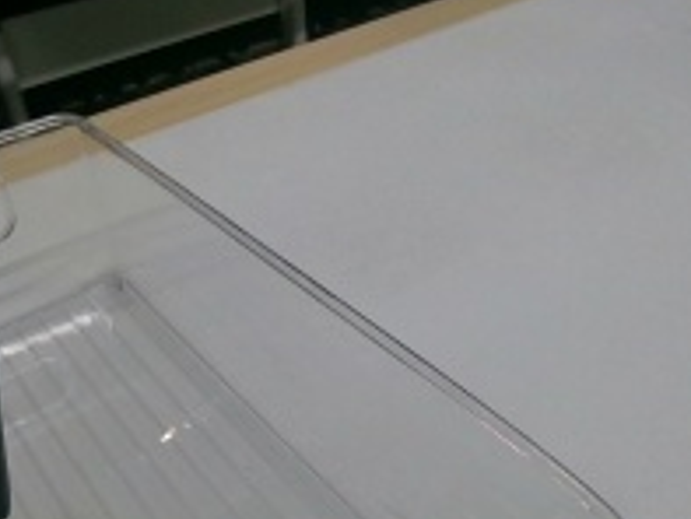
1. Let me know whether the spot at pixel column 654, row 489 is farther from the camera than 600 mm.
no
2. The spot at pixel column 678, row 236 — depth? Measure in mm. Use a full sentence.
The spot at pixel column 678, row 236 lies at roughly 351 mm from the camera.
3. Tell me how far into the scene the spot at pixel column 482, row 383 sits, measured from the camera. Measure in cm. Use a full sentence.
The depth of the spot at pixel column 482, row 383 is 27.7 cm.
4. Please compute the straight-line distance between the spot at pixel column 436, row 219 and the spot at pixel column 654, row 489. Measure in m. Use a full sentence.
The segment joining the spot at pixel column 436, row 219 and the spot at pixel column 654, row 489 has a length of 0.169 m.
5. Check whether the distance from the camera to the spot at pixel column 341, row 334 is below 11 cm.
no
